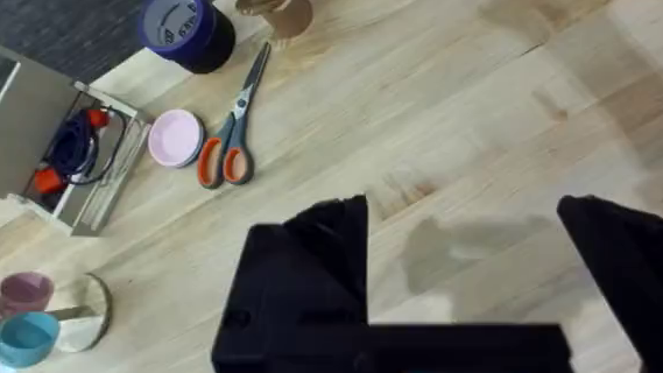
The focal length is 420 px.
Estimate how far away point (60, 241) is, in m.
0.609
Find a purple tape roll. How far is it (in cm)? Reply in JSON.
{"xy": [185, 23], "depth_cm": 56.2}
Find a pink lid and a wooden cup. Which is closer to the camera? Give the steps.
Pink lid: pixel (176, 139), depth ≈ 57.8 cm
Wooden cup: pixel (279, 8), depth ≈ 51.9 cm
Depths: 51.9 < 57.8
Answer: wooden cup
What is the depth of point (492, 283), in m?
0.451
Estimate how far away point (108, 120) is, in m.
0.572
